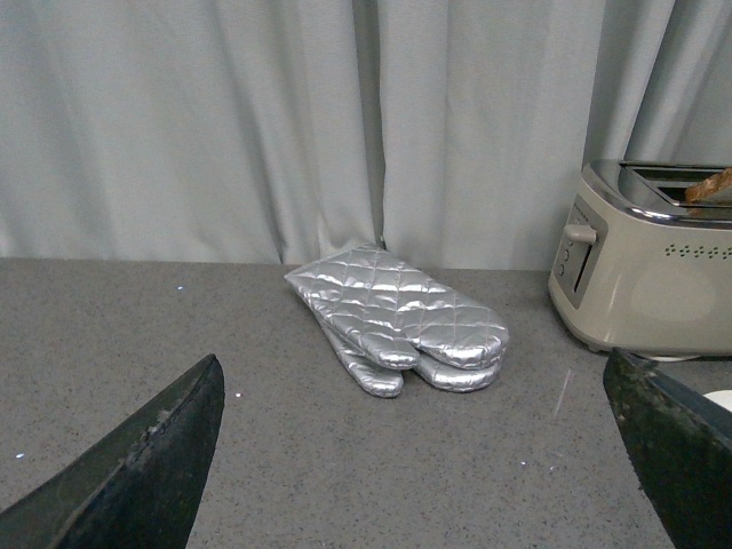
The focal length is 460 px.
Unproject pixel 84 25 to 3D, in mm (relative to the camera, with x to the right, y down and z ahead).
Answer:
(-324, -295, 521)

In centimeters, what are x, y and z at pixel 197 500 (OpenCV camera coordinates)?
(-3.2, 4.2, 8.7)

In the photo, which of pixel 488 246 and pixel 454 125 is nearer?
pixel 454 125

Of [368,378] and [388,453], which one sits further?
[368,378]

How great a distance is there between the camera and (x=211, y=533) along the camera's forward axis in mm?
348

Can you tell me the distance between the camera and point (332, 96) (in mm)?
545

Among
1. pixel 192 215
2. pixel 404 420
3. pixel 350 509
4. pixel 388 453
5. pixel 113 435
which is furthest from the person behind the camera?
pixel 192 215

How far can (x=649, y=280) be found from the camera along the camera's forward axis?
18.20 inches

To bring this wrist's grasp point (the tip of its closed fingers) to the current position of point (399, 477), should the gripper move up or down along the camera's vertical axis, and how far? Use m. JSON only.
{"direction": "down", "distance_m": 0.151}

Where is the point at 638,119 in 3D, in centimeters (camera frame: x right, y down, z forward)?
(35.3, -20.9, 58.3)

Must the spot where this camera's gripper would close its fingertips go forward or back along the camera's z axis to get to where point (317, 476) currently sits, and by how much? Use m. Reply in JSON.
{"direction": "forward", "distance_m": 0.290}

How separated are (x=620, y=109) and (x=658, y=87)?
0.181 ft

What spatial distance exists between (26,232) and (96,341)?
268 mm

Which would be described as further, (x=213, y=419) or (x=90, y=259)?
(x=90, y=259)

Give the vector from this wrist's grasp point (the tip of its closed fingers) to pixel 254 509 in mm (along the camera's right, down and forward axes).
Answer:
(-99, 165, 262)

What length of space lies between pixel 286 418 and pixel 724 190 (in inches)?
19.41

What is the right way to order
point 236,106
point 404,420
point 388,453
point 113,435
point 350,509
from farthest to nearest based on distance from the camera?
point 236,106 → point 404,420 → point 388,453 → point 350,509 → point 113,435

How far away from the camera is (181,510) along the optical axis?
80 mm

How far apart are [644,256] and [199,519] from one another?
469mm

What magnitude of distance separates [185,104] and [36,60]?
0.179 m

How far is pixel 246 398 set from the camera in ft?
1.523

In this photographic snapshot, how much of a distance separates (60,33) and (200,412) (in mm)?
632

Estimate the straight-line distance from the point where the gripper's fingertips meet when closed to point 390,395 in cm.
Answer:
37.8

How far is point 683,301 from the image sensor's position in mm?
469

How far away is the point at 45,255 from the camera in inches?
27.14

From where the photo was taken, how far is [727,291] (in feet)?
1.495

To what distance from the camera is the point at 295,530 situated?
352mm
